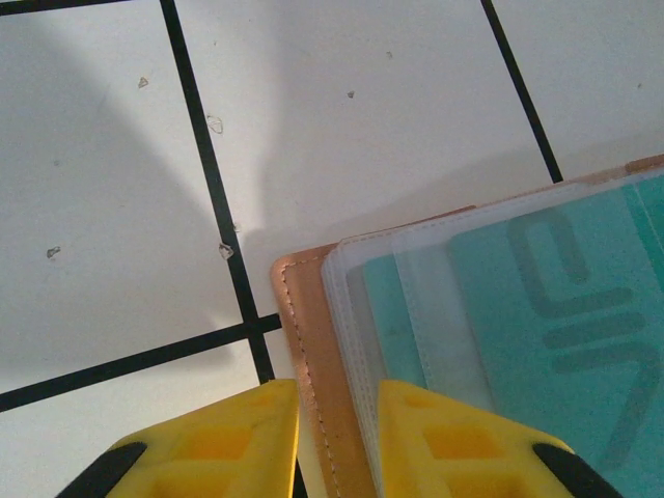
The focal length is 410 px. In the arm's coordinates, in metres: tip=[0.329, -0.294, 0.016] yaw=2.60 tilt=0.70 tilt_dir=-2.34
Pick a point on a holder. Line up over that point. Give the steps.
Holder: pixel (312, 354)
Spot straight below the gripper: (330, 396)
Error right in the picture ~ -0.004 m
Error up in the picture ~ 0.011 m
Picture right, in the arm's axes = (cos(yaw), sin(yaw)) = (cos(2.60), sin(2.60)) = (-0.857, 0.516)
Picture up, in the arm's axes = (-sin(yaw), cos(yaw)) = (-0.516, -0.857)
Move = error right * picture right + error up * picture up = -0.004 * (-0.857, 0.516) + 0.011 * (-0.516, -0.857) = (-0.002, -0.011) m
Target = tip + move = (0.329, -0.294) + (-0.002, -0.011) = (0.327, -0.305) m
Distance to move = sqrt((-0.002)**2 + (-0.011)**2) = 0.011 m
Lined up before the move (within 0.02 m)? 0.011 < 0.02, so yes
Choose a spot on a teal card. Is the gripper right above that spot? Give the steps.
Teal card: pixel (560, 312)
Spot straight below the gripper: (330, 396)
Error right in the picture ~ 0.068 m
Error up in the picture ~ 0.021 m
Picture right, in the arm's axes = (cos(yaw), sin(yaw)) = (cos(2.60), sin(2.60)) = (-0.857, 0.516)
Picture up, in the arm's axes = (-sin(yaw), cos(yaw)) = (-0.516, -0.857)
Move = error right * picture right + error up * picture up = 0.068 * (-0.857, 0.516) + 0.021 * (-0.516, -0.857) = (-0.069, 0.017) m
Target = tip + move = (0.329, -0.294) + (-0.069, 0.017) = (0.260, -0.277) m
Distance to move = sqrt((-0.069)**2 + 0.017**2) = 0.071 m
Lined up (within 0.02 m)? 0.071 >= 0.02, so no
